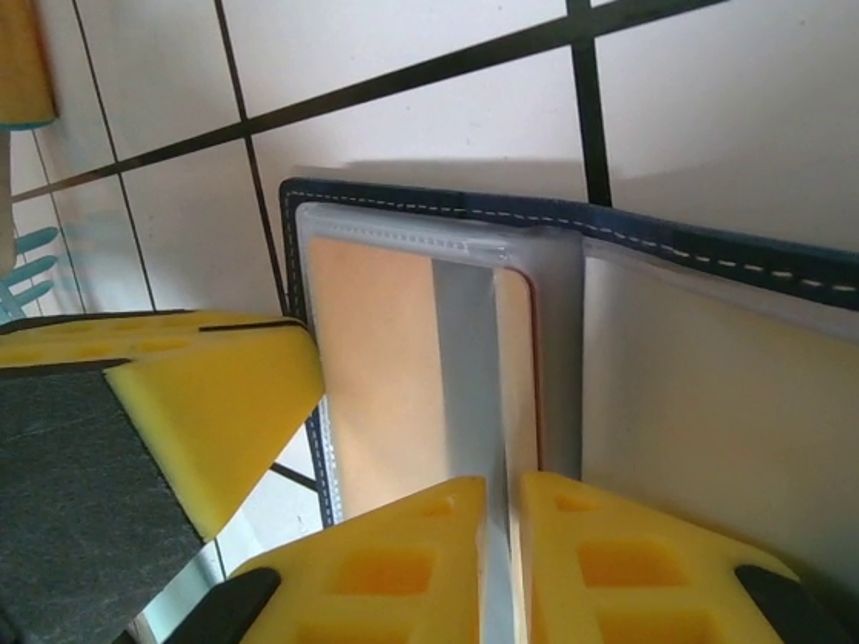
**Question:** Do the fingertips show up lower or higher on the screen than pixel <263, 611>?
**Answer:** higher

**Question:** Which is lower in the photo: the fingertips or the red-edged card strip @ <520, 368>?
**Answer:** the fingertips

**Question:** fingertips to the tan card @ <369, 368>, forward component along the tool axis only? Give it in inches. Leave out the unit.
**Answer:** 1.1

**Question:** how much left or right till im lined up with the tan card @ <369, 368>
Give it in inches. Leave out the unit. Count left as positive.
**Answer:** +1.0

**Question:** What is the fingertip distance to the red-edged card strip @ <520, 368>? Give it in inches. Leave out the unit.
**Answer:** 0.9

